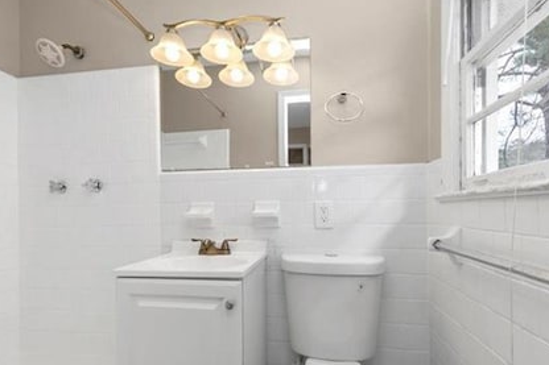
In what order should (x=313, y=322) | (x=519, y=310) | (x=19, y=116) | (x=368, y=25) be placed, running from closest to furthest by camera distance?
(x=519, y=310) → (x=313, y=322) → (x=368, y=25) → (x=19, y=116)

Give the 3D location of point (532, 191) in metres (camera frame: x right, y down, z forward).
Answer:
(0.54, 0.02, 0.68)

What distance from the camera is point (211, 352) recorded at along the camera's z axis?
43.8 inches

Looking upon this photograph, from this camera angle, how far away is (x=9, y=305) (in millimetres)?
1716

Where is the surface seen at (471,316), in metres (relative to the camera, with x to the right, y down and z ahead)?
(0.61, 0.42, 0.99)

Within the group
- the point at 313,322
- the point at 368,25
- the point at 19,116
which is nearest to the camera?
the point at 313,322

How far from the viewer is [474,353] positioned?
969 millimetres

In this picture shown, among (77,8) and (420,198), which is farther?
(77,8)

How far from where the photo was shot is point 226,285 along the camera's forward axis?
1118mm

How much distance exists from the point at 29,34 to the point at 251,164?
145cm

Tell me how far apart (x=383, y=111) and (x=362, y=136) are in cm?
15

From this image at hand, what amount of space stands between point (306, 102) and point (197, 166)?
0.62 m

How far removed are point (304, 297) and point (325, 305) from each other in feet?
0.30

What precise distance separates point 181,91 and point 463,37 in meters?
1.26

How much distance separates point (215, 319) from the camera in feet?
3.67

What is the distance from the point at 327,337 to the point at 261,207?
633 millimetres

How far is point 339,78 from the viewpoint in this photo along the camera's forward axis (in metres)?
1.58

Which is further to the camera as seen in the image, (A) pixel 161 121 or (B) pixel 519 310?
(A) pixel 161 121

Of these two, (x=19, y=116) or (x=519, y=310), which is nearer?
(x=519, y=310)

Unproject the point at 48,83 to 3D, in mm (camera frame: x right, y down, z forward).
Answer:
(-1204, -520, 1833)

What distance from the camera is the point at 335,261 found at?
1.31m

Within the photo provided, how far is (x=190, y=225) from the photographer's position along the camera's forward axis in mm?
1637

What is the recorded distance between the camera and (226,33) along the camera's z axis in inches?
60.3
